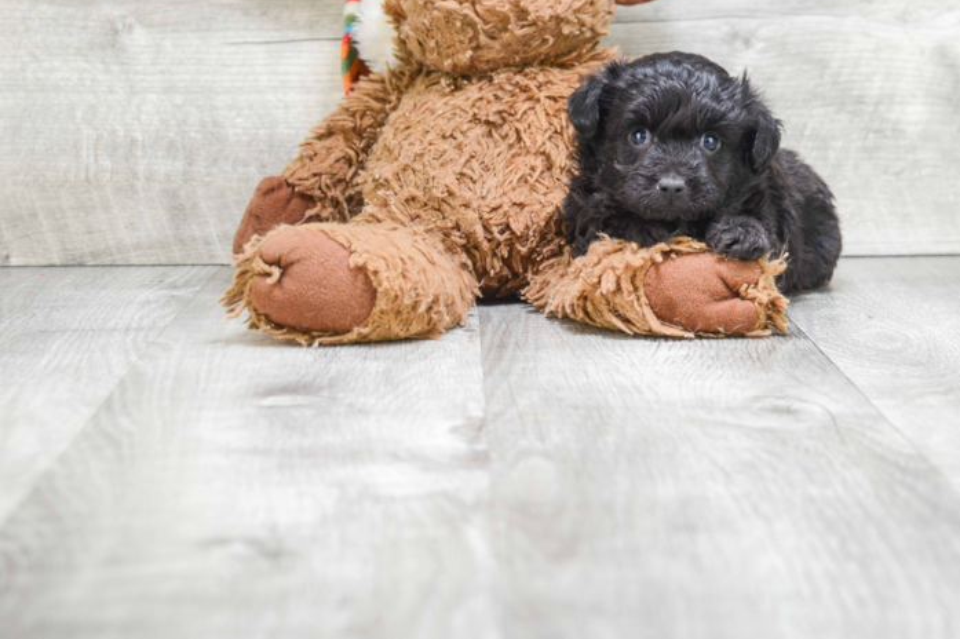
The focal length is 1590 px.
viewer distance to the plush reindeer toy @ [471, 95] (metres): 1.001
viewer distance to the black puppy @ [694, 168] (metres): 0.914
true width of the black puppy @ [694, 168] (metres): 0.108
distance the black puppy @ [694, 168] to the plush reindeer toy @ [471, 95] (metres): 0.171
